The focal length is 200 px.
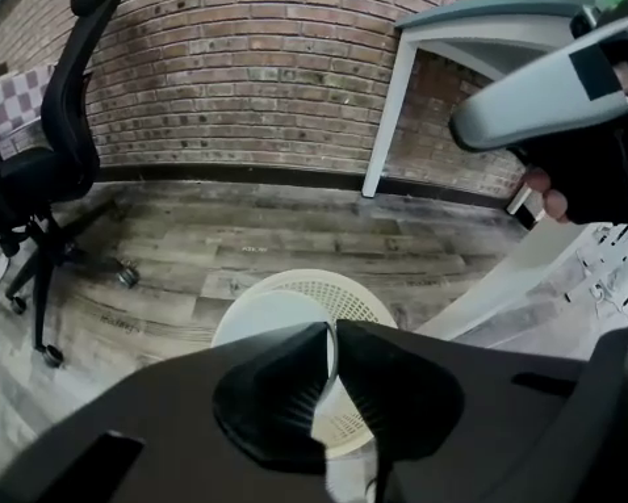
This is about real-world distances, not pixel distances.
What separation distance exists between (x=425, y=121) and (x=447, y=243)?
555mm

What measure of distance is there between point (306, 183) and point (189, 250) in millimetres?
590

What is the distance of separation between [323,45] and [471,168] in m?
0.950

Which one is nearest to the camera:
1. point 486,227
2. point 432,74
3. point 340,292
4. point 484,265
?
point 340,292

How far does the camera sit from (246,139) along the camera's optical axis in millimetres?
760

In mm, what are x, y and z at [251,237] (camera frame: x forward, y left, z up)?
(713, 229, 50)

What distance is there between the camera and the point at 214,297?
56.0 cm

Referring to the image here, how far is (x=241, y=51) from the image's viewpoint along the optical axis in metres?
0.481

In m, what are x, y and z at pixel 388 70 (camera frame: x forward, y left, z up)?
(0.525, -0.270, 0.667)

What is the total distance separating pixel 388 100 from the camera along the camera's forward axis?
0.598 meters

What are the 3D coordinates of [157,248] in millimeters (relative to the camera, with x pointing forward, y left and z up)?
(635, 576, -5)

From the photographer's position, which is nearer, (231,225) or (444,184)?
(231,225)

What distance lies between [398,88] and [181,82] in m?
0.856

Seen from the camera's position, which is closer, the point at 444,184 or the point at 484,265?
the point at 484,265

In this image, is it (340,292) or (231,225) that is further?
(231,225)

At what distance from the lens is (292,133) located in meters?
0.743

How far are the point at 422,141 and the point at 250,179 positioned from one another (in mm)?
840

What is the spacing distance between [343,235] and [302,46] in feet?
2.367

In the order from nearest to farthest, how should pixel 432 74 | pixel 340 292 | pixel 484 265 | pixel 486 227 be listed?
pixel 340 292
pixel 432 74
pixel 484 265
pixel 486 227

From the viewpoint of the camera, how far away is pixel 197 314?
0.522 m

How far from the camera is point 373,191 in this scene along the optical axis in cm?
91.2

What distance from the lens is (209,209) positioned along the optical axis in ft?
2.571

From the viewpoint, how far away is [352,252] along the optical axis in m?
0.707
